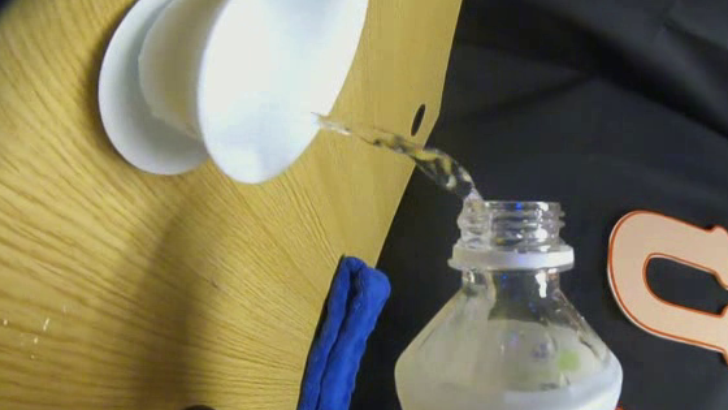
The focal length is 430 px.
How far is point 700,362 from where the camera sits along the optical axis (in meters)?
0.415

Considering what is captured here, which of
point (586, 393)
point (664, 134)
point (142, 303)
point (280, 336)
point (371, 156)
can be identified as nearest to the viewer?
point (586, 393)

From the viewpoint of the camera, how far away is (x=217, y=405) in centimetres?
18.2

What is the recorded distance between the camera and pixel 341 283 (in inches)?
14.44

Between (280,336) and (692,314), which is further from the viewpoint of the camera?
(692,314)

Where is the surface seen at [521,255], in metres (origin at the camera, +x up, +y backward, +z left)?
(-0.012, -0.083, -0.033)

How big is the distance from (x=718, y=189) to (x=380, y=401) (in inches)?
31.15

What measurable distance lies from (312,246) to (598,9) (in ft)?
2.466

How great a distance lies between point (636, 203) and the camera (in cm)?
59.0

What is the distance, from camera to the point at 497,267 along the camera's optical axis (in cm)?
8.6

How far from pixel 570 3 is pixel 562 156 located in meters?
0.375

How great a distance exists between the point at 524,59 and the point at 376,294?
0.638 metres

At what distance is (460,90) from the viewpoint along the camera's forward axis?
0.694 m

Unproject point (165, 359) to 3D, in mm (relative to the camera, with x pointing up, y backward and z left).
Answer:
(-58, -138, 81)

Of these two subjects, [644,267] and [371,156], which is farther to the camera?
[644,267]

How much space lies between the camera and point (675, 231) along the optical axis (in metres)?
0.560

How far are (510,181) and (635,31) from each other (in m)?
0.465

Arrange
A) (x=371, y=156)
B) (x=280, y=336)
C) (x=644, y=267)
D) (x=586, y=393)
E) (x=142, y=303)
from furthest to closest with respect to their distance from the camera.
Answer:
(x=644, y=267) → (x=371, y=156) → (x=280, y=336) → (x=142, y=303) → (x=586, y=393)

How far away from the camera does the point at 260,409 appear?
24.2cm

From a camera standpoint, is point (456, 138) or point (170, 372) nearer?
point (170, 372)

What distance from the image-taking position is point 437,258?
0.585 m

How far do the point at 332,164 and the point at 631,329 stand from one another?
18.64 inches

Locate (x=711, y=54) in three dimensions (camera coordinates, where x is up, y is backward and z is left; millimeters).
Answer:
(423, -599, -652)
